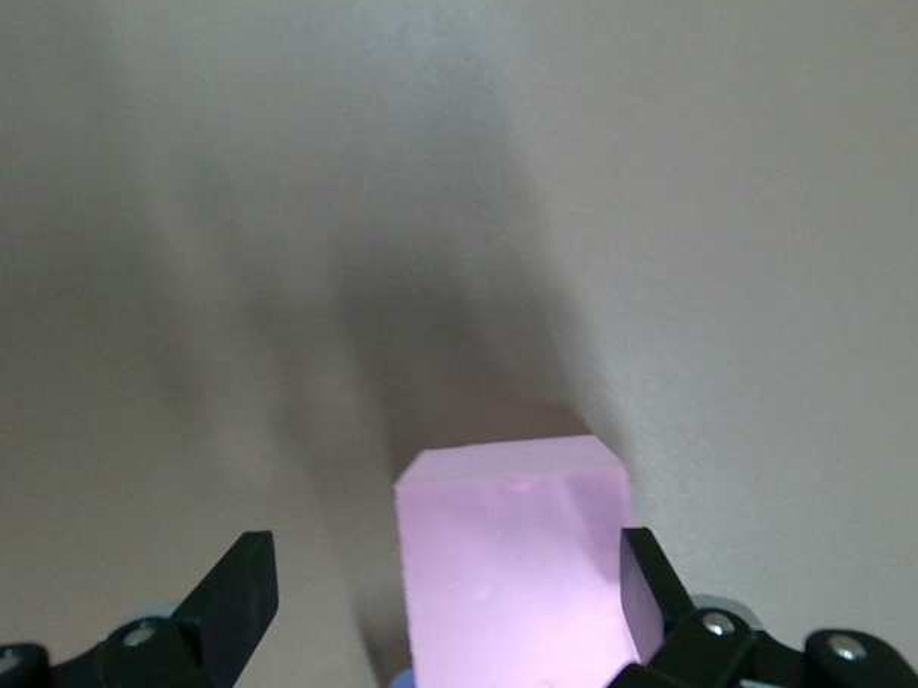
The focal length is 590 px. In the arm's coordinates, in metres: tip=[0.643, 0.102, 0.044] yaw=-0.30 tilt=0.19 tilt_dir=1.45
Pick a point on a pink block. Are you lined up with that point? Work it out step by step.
Pink block: pixel (515, 559)
Where the gripper would land: (449, 540)
Offset right in the image ≈ 0.018 m
Offset up in the image ≈ -0.002 m
Image right, in the arm's axes = (cos(yaw), sin(yaw)) = (cos(-0.30), sin(-0.30)) = (0.955, -0.296)
Image up, in the arm's axes = (-sin(yaw), cos(yaw)) = (0.296, 0.955)
Move = offset right × image right + offset up × image up = 0.018 × (0.955, -0.296) + (-0.002) × (0.296, 0.955) = (0.017, -0.007) m
Goal = tip + move = (0.643, 0.102) + (0.017, -0.007) = (0.660, 0.095) m
Length of the move = √(0.017² + (-0.007)²) = 0.018 m
Lined up (within 0.02 m)? 0.018 < 0.02, so yes
